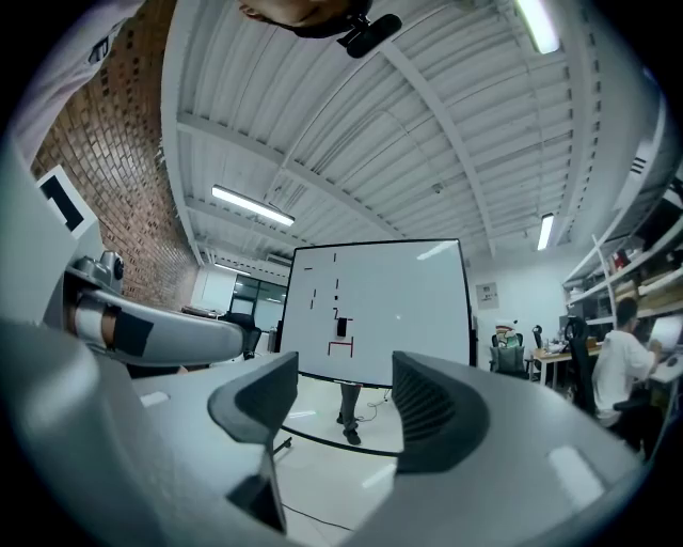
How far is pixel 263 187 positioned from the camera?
208.1 cm

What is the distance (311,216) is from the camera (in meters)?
2.749

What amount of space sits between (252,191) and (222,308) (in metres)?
3.959

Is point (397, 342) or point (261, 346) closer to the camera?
point (397, 342)

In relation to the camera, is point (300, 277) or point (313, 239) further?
point (313, 239)

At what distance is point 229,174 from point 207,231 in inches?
89.29

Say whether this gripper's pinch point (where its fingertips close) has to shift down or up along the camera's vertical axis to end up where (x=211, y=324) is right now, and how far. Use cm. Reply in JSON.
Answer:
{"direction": "up", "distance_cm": 2.3}

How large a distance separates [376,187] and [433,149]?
882mm

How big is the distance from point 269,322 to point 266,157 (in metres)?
4.567

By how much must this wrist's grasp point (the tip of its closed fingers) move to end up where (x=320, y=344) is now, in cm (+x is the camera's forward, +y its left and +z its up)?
(85.0, 13.7, -40.0)

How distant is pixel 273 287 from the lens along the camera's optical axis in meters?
4.964

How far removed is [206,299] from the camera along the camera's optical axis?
4055 mm

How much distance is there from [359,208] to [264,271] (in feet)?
12.229

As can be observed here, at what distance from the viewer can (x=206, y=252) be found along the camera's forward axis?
397.4cm

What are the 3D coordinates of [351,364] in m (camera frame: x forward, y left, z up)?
(0.864, -0.048, -0.540)

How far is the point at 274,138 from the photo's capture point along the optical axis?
4.571 ft

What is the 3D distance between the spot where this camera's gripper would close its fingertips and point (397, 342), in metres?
0.866

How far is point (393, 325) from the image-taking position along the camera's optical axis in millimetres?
879

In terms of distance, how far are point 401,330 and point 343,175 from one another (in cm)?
194.0

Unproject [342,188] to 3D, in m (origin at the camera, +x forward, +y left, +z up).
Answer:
(2.118, 0.021, 1.189)

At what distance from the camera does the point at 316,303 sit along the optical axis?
41.66 inches

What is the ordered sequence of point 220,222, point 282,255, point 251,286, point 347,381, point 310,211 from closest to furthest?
point 347,381, point 310,211, point 220,222, point 282,255, point 251,286

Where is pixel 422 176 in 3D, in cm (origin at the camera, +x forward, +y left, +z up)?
(176.6, -101.0, 123.2)

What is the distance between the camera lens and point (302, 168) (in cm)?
175.1

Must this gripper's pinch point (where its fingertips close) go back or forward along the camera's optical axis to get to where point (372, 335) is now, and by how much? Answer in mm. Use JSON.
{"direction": "forward", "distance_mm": 783}

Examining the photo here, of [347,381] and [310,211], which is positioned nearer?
[347,381]

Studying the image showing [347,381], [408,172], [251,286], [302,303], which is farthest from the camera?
[251,286]
